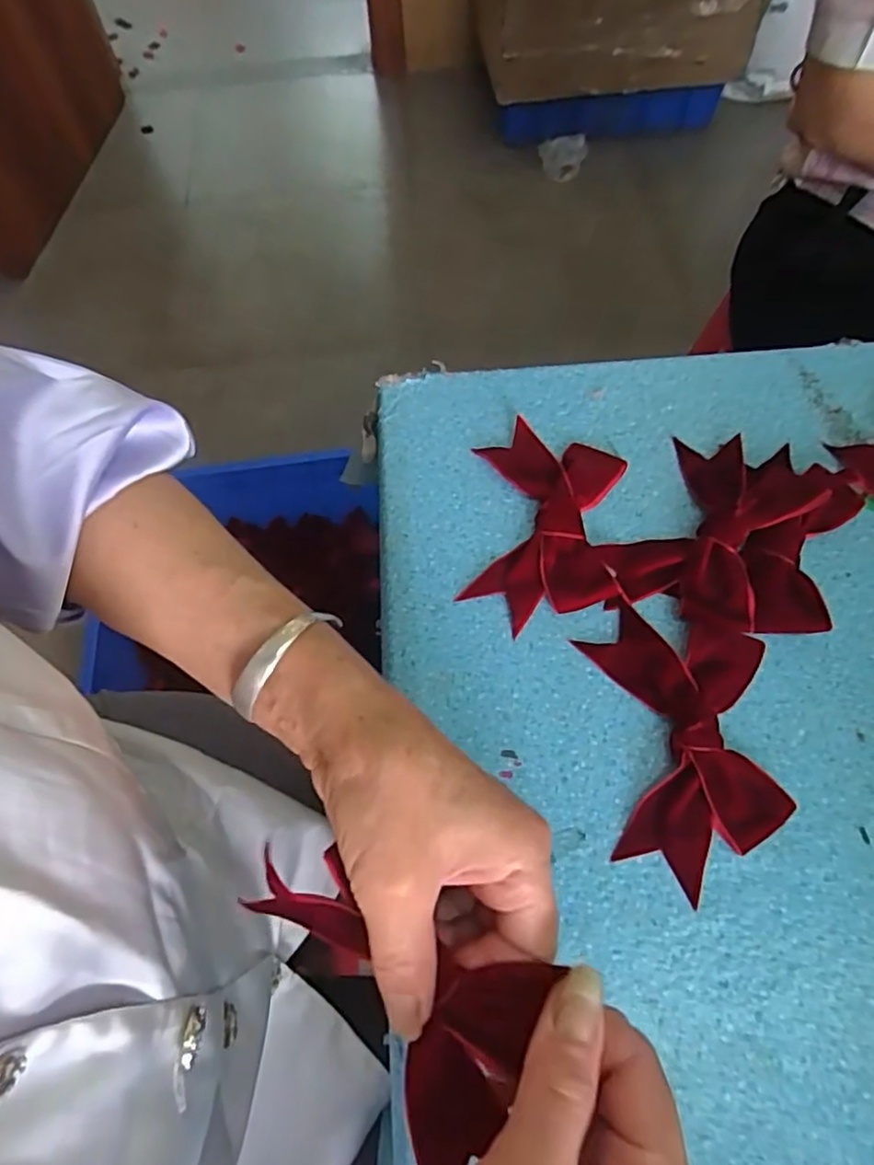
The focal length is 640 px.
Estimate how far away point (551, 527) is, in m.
0.387
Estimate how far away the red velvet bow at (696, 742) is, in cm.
33.4
